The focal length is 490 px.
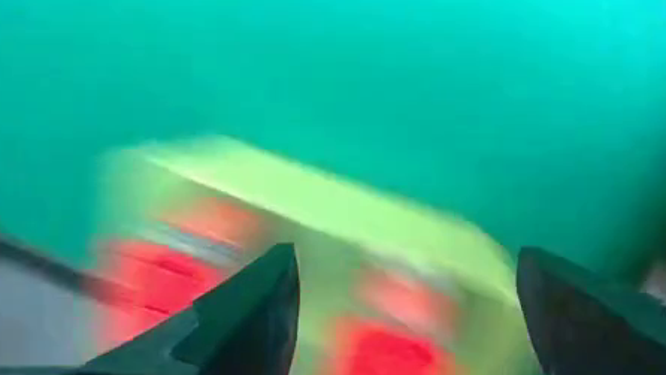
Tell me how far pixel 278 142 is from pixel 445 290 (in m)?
0.114

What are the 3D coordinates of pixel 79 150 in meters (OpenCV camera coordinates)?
(-0.140, -0.021, 0.279)

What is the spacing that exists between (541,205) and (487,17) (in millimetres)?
96

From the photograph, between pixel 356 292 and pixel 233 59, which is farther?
pixel 233 59

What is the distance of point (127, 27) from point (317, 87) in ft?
0.325

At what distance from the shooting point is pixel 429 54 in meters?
0.220

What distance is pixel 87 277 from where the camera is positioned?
0.316 m

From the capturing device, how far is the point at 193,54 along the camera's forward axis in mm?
243

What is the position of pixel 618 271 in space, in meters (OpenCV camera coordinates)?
(0.147, 0.043, 0.238)

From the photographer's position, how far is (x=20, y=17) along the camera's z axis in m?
0.254

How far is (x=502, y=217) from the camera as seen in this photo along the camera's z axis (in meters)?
0.243

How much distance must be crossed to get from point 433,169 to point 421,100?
0.116ft

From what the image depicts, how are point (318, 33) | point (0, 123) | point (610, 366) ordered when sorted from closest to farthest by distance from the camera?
point (610, 366) < point (318, 33) < point (0, 123)

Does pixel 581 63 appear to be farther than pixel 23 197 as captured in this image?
No

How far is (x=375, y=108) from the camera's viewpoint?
23.5 cm

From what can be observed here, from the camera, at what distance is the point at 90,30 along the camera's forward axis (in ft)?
0.818

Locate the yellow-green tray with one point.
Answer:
[256, 194]

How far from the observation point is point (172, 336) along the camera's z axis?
0.215 ft
